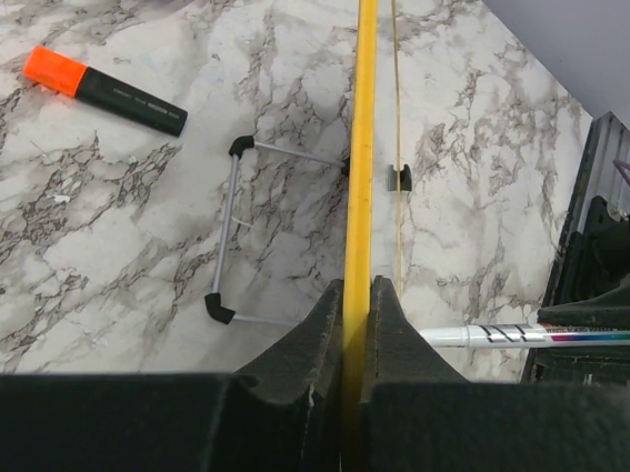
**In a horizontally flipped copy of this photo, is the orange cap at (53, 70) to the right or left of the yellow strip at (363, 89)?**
Right

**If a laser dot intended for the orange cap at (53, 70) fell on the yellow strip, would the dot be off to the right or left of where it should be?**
Right

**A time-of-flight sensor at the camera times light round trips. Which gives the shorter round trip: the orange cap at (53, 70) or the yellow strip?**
The yellow strip

